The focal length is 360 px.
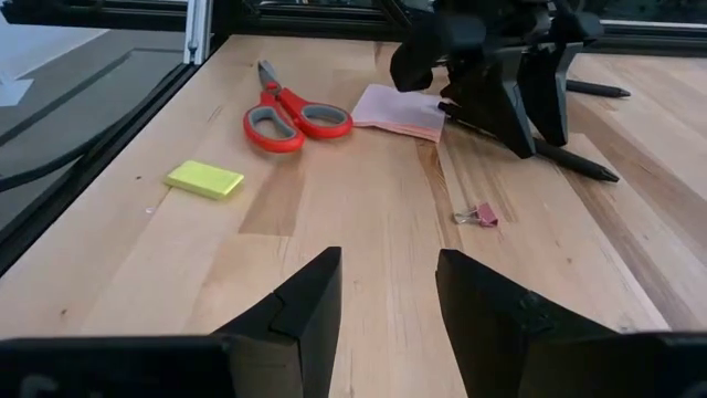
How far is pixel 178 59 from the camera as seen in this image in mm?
393

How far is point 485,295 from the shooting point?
73 millimetres

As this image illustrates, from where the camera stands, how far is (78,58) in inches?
96.79

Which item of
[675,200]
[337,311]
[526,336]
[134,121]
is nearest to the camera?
[526,336]

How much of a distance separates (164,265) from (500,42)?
23.6cm

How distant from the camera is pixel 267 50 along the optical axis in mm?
425

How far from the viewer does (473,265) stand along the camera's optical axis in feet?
0.292

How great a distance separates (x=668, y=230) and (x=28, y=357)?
28.4 cm

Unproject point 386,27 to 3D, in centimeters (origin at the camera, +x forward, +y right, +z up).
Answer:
(45.9, 3.3, 22.1)

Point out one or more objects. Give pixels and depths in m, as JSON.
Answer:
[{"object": "slim black pen", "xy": [558, 153], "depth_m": 0.265}, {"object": "small pink binder clip", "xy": [483, 213], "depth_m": 0.215}]

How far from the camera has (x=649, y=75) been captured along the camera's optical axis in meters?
0.418

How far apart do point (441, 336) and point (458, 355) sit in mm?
72

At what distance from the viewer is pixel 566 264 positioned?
0.628ft

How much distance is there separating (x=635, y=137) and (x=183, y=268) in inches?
14.07

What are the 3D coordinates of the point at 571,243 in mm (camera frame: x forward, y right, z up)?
(203, 120, -26)

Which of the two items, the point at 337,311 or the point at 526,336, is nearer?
the point at 526,336

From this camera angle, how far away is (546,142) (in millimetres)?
273
